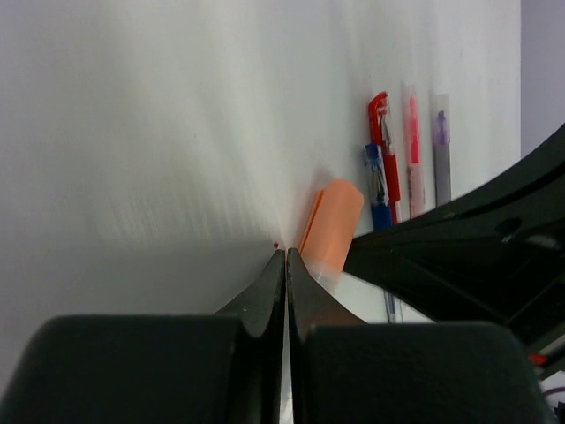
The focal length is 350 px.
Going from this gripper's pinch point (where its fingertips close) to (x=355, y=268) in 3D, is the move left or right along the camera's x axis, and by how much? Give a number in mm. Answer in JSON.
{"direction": "right", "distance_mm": 36}

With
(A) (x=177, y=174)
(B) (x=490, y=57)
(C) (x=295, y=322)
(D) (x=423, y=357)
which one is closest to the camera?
(D) (x=423, y=357)

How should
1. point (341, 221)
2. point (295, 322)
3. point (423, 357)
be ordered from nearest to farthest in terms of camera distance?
point (423, 357) < point (295, 322) < point (341, 221)

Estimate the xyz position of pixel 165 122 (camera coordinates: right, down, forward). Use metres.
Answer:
(-0.040, -0.030, 0.113)

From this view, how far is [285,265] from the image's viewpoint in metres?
0.134

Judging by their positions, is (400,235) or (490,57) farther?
(490,57)

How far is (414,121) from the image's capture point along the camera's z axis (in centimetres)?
24.1

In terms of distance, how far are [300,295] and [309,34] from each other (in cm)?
12.7

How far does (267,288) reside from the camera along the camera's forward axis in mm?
100

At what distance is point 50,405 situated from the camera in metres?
0.030

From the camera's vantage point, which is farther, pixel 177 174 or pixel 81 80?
pixel 177 174

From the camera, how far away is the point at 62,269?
9.3 centimetres

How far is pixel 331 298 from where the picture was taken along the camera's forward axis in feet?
0.303

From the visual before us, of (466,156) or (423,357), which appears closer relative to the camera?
(423,357)

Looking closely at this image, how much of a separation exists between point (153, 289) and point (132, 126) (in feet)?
0.171

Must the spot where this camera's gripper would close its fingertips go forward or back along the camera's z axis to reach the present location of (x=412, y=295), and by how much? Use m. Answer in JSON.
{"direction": "forward", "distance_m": 0.020}

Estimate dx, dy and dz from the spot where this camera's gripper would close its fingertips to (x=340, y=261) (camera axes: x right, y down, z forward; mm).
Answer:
(26, 3, 12)

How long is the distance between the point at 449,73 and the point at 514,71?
0.280m

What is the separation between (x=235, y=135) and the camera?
0.134 m

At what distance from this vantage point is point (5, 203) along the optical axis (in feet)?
0.275

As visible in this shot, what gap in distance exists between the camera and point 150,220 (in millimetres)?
111

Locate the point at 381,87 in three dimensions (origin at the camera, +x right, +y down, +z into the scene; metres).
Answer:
(0.059, -0.079, 0.214)

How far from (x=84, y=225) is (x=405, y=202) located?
0.207m

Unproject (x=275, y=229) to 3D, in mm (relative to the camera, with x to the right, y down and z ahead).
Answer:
(-5, 7, 153)

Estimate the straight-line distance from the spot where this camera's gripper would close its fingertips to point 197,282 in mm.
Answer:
40

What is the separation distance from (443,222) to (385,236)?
27mm

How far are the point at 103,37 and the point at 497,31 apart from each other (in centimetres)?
46.8
